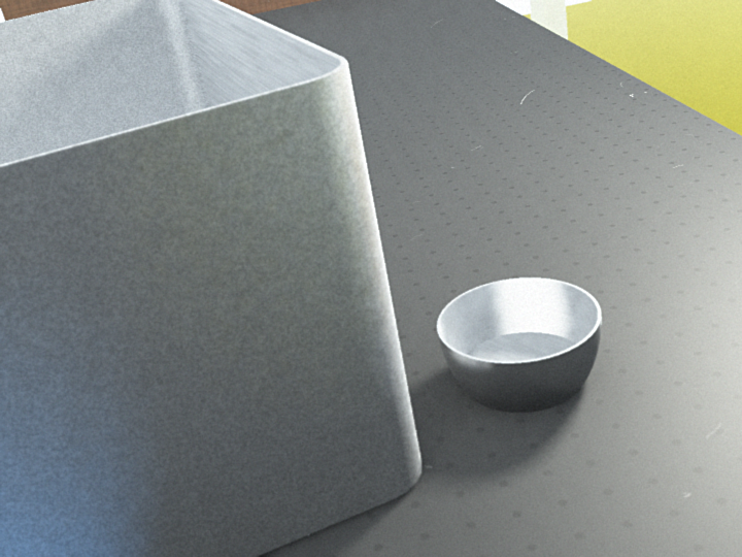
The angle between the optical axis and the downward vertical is 63°.
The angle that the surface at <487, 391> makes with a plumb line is 16°.
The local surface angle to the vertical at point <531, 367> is 2°.
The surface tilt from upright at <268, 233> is 0°.
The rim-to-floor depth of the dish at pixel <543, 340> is 2.7 cm.
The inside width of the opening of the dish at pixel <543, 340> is 7.0 cm.
